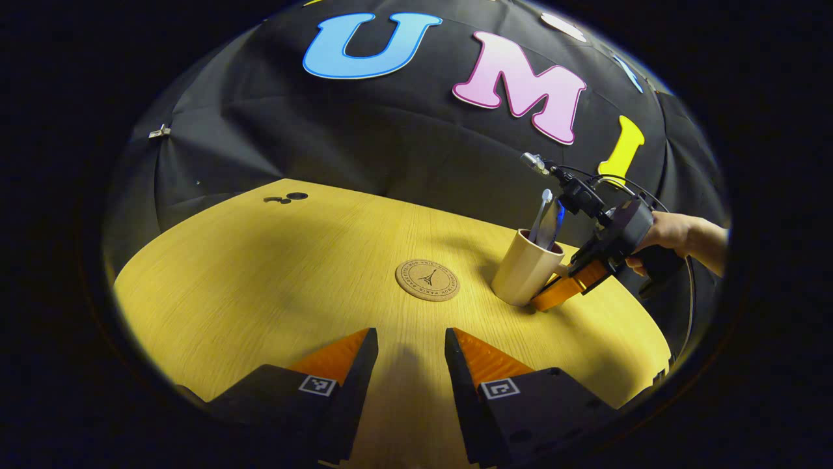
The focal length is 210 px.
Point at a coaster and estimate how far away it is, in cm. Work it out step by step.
Location: (426, 279)
Opposite edges: (396, 270), (457, 290)
Span in pixels = sqrt((457 - 396)^2 + (290 - 270)^2) = 64 px
Real span: about 9.2 cm
Depth = focal length * real span / span in pixels = 210 * 9.2 / 64 = 30.2 cm
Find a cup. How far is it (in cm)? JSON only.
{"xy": [530, 262], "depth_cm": 24.2}
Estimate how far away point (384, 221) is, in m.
0.44
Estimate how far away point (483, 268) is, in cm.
35.5
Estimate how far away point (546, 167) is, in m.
0.24
